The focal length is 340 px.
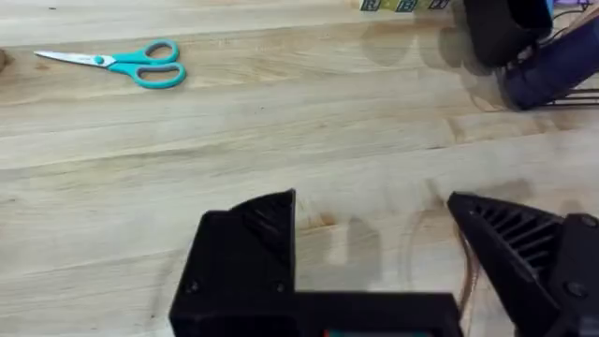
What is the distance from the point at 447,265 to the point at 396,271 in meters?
0.076

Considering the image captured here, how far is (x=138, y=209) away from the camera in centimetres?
45.1

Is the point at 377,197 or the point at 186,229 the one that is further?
the point at 377,197

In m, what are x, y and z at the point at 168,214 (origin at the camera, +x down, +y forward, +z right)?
(0.057, 0.453, -0.170)

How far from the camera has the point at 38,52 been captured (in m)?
0.486

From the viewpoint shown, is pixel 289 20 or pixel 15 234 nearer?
pixel 15 234

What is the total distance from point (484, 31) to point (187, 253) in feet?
1.711

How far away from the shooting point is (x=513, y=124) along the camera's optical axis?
21.41 inches

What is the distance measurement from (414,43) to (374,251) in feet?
1.132

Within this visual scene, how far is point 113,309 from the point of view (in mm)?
419

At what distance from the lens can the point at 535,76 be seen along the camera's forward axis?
49.0cm

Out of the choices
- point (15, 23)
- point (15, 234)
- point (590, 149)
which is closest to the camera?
point (15, 234)

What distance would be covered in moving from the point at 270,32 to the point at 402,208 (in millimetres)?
338

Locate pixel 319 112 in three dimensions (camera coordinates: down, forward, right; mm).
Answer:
(-89, 513, 34)

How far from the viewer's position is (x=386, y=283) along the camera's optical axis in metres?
0.462

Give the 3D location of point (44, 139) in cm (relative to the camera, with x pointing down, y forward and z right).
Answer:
(-4.4, 46.0, -34.1)

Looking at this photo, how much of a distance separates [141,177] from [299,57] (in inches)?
11.54

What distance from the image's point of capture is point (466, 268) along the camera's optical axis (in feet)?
1.572

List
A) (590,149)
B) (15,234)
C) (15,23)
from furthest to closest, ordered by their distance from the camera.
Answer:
(590,149)
(15,23)
(15,234)

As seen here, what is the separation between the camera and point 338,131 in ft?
1.670

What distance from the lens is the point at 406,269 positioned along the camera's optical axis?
469mm

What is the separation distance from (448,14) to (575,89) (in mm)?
242

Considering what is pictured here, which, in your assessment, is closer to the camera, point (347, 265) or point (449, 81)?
point (347, 265)
